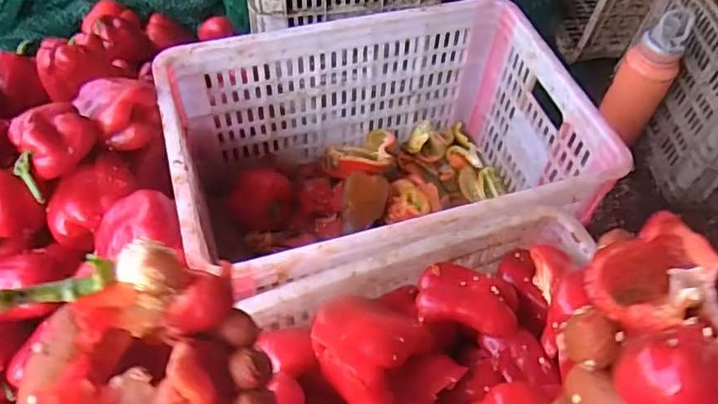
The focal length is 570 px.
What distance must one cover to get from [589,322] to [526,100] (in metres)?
0.643

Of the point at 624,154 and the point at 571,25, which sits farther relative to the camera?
the point at 571,25

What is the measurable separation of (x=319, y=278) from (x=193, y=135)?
0.394 meters

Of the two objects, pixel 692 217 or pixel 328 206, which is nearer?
pixel 328 206

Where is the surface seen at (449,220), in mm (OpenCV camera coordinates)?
(97, 20, 610)

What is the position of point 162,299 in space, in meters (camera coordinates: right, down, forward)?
(-0.091, 0.046, 0.271)

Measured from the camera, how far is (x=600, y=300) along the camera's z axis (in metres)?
0.242

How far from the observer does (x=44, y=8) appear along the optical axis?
43.04 inches

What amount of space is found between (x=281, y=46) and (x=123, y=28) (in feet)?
1.281

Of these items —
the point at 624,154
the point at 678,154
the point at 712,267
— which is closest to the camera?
the point at 712,267

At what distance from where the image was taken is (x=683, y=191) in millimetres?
972

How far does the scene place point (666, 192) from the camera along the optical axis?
1004 mm

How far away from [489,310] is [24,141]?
51.7 centimetres

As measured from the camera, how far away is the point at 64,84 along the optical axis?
31.39 inches

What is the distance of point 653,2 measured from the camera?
1021 millimetres

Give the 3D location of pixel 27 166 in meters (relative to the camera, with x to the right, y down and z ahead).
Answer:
(-0.354, -0.038, 0.625)

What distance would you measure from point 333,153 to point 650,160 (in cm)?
57.9

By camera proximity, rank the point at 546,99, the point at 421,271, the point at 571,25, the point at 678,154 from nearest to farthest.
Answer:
the point at 421,271 < the point at 546,99 < the point at 678,154 < the point at 571,25

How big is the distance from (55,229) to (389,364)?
0.403 m

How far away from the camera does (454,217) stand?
0.612 meters

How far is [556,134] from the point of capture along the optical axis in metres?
0.785

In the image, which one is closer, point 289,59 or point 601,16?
point 289,59

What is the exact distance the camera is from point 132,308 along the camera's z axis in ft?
0.863
